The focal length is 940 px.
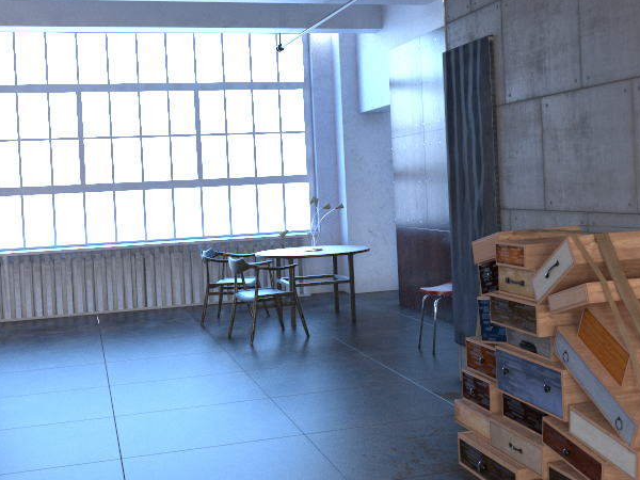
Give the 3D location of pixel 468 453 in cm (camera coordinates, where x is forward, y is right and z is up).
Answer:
(502, 79, -113)

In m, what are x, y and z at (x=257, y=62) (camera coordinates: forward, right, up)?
(13.19, -0.87, 2.48)

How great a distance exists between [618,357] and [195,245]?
9457 millimetres

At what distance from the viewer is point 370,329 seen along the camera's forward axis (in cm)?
997

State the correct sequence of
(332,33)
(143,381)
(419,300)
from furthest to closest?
(332,33)
(419,300)
(143,381)

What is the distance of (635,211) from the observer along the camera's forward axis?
4746mm

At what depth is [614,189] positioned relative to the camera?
4.92 m

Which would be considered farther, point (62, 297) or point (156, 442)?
point (62, 297)

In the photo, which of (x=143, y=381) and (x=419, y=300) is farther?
(x=419, y=300)

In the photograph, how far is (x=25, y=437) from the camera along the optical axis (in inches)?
251

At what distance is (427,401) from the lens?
6635 millimetres

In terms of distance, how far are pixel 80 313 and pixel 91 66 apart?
10.6 feet

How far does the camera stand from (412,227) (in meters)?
11.1

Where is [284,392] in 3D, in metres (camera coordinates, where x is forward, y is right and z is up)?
(7.23, -0.26, -1.14)

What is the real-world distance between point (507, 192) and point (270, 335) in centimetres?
432

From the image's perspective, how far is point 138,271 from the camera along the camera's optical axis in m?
12.6

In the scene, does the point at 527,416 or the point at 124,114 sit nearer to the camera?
the point at 527,416

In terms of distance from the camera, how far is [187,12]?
11230mm

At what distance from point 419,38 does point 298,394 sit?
4.93m

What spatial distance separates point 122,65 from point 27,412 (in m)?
6.70

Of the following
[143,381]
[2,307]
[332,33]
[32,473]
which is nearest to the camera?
[32,473]

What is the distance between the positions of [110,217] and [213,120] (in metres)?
1.90

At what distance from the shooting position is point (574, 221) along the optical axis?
5361 millimetres
